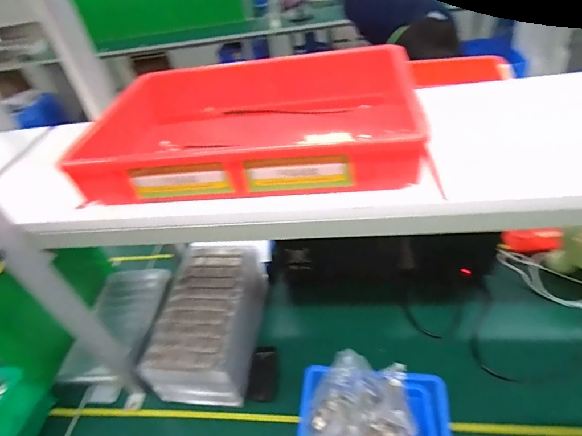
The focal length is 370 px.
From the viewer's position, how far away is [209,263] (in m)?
0.839

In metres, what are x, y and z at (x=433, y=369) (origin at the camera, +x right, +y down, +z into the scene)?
(0.291, 0.310, 0.762)

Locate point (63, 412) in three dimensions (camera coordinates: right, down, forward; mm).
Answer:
(-494, 423, 807)

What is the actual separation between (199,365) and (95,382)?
0.322 metres

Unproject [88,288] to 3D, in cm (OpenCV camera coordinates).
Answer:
(-59.8, 20.9, 109.8)

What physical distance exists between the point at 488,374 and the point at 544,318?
20.0 centimetres

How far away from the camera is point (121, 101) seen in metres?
0.566

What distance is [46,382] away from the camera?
0.804 m

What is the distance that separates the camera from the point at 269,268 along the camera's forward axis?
0.942 meters

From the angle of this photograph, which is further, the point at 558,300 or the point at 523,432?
the point at 558,300

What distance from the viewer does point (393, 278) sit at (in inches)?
33.66

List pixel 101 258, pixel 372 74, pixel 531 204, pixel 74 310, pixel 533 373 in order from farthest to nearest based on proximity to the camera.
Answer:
pixel 101 258 → pixel 74 310 → pixel 533 373 → pixel 372 74 → pixel 531 204

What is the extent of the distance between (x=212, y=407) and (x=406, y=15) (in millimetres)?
1305

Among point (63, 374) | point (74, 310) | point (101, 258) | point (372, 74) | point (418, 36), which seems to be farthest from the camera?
point (418, 36)

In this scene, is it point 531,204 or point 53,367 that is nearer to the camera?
point 531,204

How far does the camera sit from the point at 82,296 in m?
1.093

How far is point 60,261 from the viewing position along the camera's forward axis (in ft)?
3.194

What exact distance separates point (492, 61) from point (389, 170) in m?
0.493

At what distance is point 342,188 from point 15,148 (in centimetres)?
62.6

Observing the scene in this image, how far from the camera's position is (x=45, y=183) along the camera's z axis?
0.728 meters

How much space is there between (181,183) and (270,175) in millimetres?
113

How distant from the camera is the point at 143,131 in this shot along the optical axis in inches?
24.32
